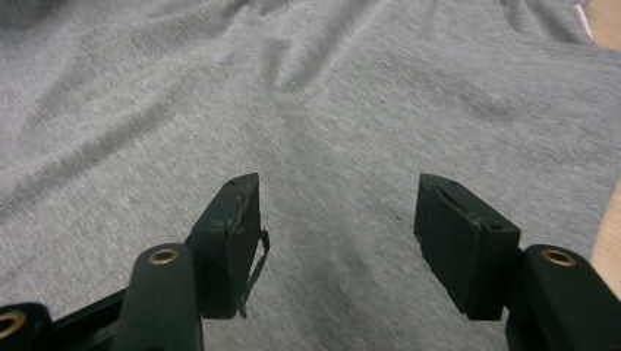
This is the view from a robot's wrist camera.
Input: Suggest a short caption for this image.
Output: An open black gripper above rumpled grey cloth.
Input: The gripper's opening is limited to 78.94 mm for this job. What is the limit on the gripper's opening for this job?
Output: 78.94 mm
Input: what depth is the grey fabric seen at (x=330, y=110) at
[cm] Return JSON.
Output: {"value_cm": 17}
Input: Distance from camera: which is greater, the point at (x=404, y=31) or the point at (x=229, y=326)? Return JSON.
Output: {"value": "point at (x=404, y=31)"}
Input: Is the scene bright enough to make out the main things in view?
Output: Yes, the lighting is soft and even enough to see them clearly.
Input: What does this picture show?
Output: Two black gripper fingers are held open over a wrinkled grey piece of fabric, with a light wood-coloured surface showing at the right edge.
